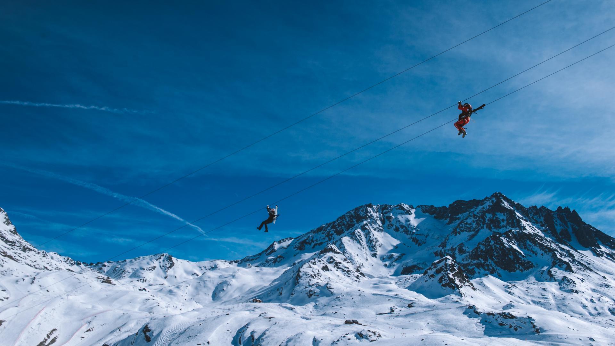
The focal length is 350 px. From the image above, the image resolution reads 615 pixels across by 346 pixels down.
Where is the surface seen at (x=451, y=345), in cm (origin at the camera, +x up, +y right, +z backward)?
(-2833, 2365, -5697)

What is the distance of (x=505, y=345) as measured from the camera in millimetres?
67375

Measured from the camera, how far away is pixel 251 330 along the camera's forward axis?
74.6 meters

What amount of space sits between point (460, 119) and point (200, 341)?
65.7 meters

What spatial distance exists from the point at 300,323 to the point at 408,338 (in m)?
25.4

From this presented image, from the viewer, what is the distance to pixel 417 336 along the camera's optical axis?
6581 cm

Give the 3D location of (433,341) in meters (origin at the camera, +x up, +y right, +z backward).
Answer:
(-28.52, 21.36, -58.78)

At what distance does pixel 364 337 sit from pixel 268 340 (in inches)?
728

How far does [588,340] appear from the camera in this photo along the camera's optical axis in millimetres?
72125

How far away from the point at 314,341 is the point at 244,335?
54.7ft

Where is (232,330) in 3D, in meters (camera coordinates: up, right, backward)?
(-34.93, -16.56, -76.81)

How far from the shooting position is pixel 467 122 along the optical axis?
29859 millimetres

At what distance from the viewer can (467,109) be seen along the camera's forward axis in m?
29.0

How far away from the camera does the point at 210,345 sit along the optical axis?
69125 millimetres

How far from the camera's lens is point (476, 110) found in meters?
28.1

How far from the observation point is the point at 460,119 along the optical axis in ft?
96.8

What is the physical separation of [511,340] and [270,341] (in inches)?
1977
